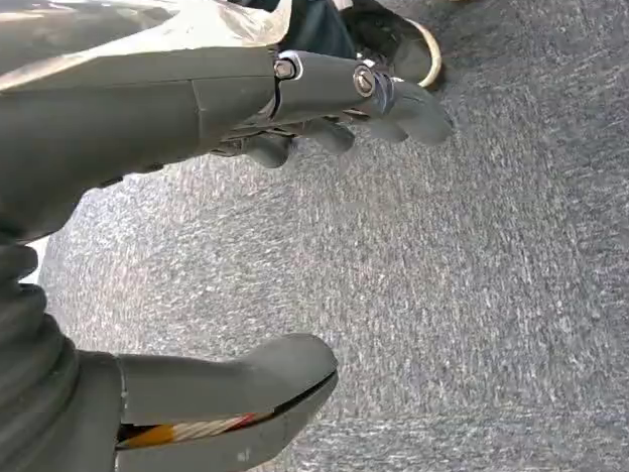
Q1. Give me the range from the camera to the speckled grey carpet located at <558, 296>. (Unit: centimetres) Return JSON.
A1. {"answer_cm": 58.5}

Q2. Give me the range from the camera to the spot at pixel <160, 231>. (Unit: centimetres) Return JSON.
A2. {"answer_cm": 119.5}

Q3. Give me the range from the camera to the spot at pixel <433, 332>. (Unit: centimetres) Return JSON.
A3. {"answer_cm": 67.4}

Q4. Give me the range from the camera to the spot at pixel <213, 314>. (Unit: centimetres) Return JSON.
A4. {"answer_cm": 98.0}

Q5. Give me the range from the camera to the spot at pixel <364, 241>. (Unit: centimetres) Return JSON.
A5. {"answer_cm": 80.7}

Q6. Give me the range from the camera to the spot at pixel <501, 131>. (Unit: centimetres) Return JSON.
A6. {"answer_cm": 71.8}

